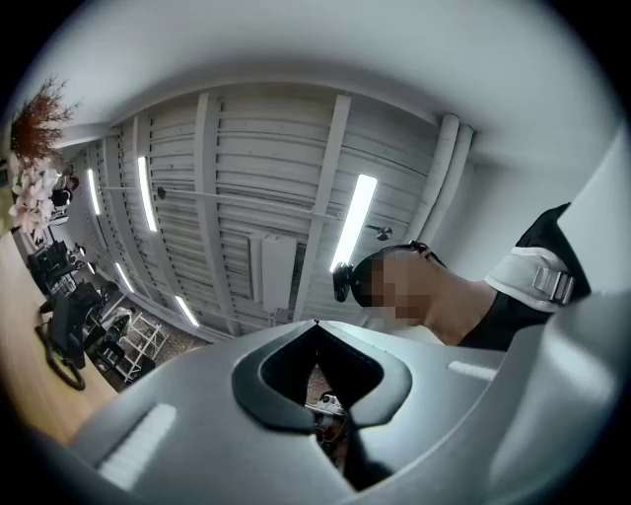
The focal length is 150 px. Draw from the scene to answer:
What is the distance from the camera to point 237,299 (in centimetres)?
312.2

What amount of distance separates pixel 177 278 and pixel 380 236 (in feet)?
14.990

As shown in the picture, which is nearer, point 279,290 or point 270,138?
point 270,138

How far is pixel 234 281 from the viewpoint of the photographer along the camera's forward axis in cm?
285.5

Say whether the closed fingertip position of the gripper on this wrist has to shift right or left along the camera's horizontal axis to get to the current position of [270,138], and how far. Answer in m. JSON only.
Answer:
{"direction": "left", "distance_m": 0.564}

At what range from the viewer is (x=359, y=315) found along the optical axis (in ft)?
10.037

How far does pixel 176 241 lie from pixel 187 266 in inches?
25.35

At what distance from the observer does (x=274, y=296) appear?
247.0cm

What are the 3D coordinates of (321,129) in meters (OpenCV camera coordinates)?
(0.092, -1.463, 1.508)

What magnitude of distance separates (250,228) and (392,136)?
2.376m

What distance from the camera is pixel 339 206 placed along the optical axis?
1.973 m

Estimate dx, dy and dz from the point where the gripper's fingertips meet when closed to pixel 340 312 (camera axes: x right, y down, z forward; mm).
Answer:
(563, 1296, 2944)

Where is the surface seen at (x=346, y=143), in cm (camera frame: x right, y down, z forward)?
(39.4, -130.8, 156.7)

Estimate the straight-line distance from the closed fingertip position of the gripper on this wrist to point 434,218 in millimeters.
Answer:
1951

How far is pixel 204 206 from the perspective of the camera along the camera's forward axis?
5.801ft

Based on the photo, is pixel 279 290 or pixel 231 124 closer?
pixel 231 124

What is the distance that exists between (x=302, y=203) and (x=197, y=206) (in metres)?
1.524

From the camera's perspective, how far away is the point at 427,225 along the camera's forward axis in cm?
150.3

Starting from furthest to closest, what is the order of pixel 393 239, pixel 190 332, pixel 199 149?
pixel 190 332 > pixel 393 239 > pixel 199 149

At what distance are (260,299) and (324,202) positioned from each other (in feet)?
6.705

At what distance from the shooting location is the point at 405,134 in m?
1.411

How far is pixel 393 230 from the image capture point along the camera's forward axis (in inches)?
81.05

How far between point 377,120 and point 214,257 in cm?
312.1

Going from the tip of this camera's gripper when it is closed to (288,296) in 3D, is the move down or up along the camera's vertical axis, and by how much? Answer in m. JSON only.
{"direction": "down", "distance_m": 0.745}

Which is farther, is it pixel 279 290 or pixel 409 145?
pixel 279 290

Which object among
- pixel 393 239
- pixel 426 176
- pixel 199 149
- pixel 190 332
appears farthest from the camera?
pixel 190 332

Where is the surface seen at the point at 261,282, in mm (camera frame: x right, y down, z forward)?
(-886, 548, 2392)
